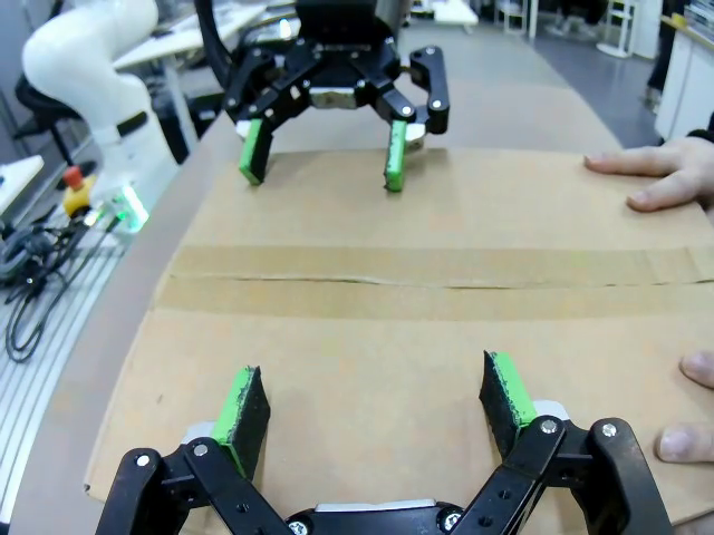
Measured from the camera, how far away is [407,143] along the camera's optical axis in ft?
0.755

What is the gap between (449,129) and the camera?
50.4 centimetres

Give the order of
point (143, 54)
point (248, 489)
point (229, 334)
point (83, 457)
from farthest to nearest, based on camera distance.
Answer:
point (143, 54)
point (83, 457)
point (229, 334)
point (248, 489)

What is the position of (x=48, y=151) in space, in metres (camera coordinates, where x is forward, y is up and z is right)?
(2.386, 0.976, -2.375)

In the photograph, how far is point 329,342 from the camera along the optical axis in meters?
0.158

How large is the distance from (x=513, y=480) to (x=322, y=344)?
0.316ft

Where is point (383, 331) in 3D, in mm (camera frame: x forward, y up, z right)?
(160, -21, 10)

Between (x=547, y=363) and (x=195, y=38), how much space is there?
1.694 meters

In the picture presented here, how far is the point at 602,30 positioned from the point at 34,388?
5.067 metres

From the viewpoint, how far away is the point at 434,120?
0.753 feet

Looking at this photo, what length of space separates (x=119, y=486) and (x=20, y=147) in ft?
10.674

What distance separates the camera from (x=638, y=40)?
2.936 metres

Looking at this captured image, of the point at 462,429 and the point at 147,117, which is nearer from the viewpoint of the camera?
the point at 462,429

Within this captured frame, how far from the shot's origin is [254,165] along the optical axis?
9.21 inches

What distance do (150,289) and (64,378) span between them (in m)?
0.120

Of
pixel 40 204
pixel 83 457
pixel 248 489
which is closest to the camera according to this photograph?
pixel 248 489

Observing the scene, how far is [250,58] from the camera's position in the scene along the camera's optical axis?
24.4 cm

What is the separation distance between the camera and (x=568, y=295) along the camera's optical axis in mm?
166

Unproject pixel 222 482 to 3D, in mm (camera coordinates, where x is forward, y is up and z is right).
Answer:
(83, -47, -31)

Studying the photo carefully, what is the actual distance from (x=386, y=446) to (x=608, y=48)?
15.270 feet

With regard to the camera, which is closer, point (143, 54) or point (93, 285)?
point (93, 285)

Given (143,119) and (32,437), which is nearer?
(32,437)

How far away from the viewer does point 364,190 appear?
0.735 feet
